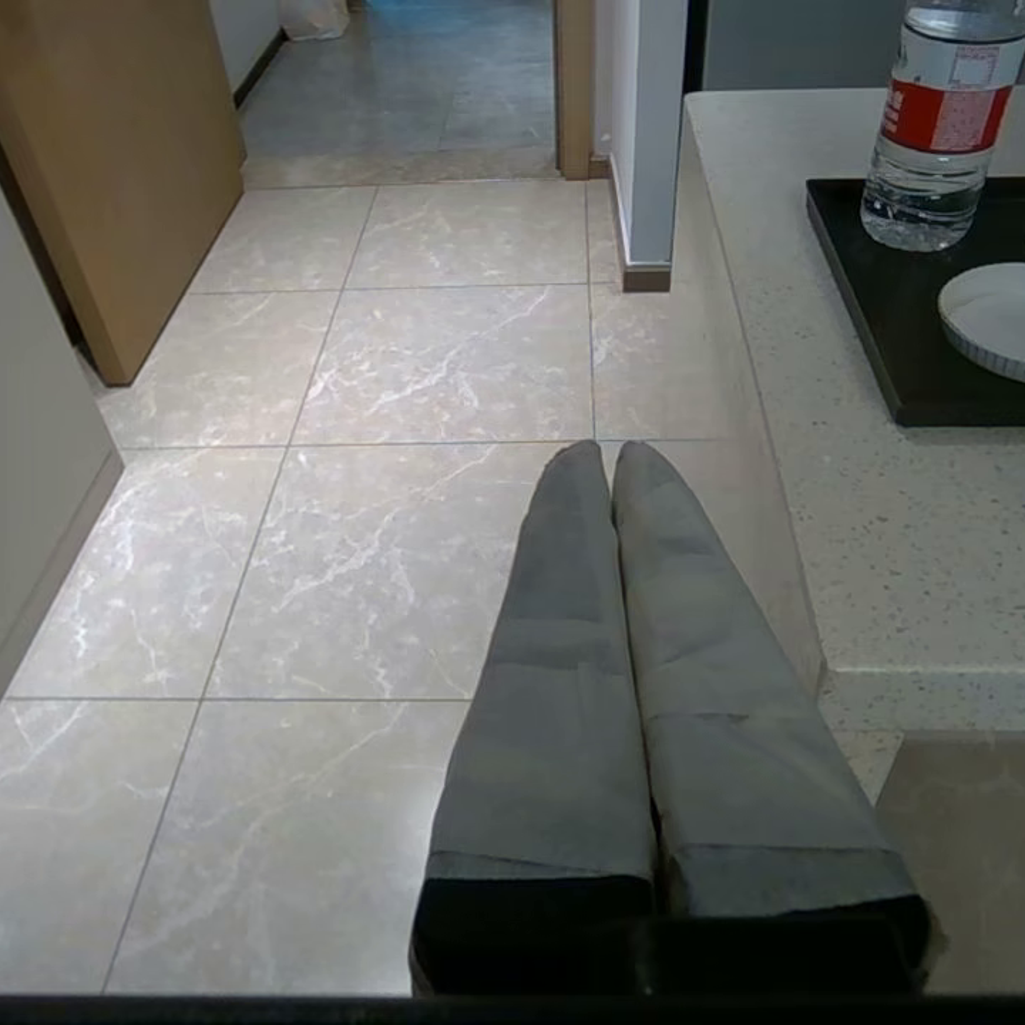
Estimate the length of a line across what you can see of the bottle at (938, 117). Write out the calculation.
Physical span ≈ 6.1 cm
Edge pixels: (886, 105), (997, 131)
Span in pixels = √((997 − 886)² + (131 − 105)²) = 114 px
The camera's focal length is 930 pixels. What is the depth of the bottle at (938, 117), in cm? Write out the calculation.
Depth = focal length × physical span ÷ span in pixels = 930 × 6.1 ÷ 114 = 49.8 cm
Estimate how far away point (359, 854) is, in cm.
121.5
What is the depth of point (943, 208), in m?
0.55
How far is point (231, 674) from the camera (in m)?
1.45
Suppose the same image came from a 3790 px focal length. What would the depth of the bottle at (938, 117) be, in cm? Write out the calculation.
Depth = focal length × physical span ÷ span in pixels = 3790 × 6.1 ÷ 114 = 202.8 cm
